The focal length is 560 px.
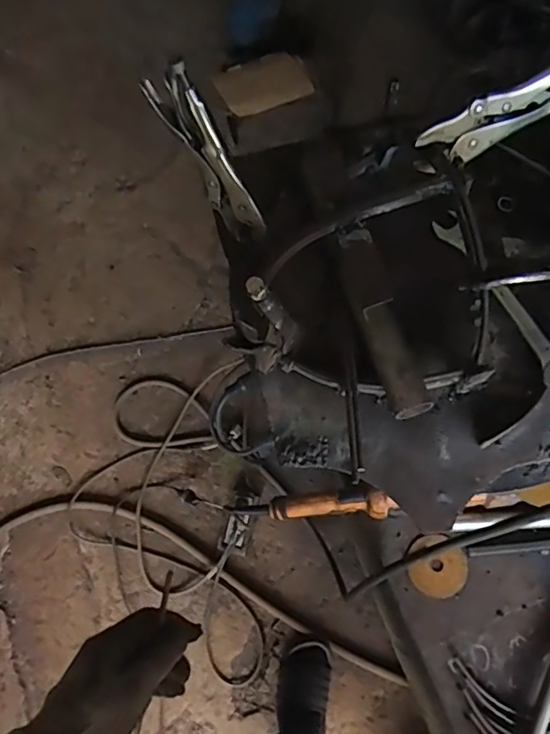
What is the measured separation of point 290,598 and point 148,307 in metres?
0.849

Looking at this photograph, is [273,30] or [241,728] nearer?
[241,728]

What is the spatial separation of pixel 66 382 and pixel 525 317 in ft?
4.129

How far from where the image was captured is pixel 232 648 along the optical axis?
120.1 cm

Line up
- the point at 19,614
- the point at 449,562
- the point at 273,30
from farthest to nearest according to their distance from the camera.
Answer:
the point at 273,30
the point at 19,614
the point at 449,562

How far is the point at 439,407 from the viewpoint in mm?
494

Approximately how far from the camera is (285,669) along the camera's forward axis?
117.1 cm

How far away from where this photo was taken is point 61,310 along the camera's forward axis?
5.134 feet

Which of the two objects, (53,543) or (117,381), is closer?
(53,543)

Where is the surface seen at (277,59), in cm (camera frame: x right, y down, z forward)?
(0.8, -87.2, 159.9)

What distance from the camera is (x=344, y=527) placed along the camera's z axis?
125.5 cm

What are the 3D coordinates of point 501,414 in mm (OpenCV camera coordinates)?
(195, 41, 484)

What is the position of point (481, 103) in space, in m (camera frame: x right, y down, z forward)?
(0.164, -0.210, 0.448)

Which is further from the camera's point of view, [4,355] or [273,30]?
[273,30]

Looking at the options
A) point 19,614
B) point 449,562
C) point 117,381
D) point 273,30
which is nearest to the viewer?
point 449,562

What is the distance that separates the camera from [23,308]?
159.3 cm

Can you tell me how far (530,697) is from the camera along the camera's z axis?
26.35 inches

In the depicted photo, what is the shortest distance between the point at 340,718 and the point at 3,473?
96.7 centimetres

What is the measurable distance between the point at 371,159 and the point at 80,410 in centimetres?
110.4

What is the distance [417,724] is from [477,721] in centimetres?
51.3

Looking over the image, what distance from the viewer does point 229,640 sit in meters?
1.207

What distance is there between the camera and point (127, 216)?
1.703m

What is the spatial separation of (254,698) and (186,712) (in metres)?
0.143
